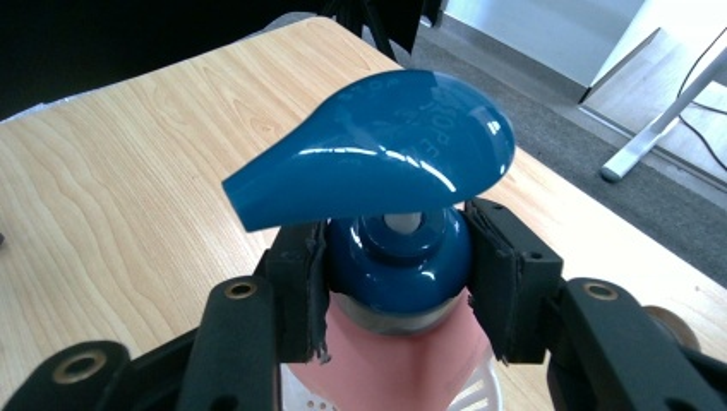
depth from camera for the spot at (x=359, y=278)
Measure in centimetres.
8.3 cm
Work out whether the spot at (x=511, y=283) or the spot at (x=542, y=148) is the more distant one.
The spot at (x=542, y=148)
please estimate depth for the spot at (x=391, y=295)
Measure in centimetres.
8.1 cm
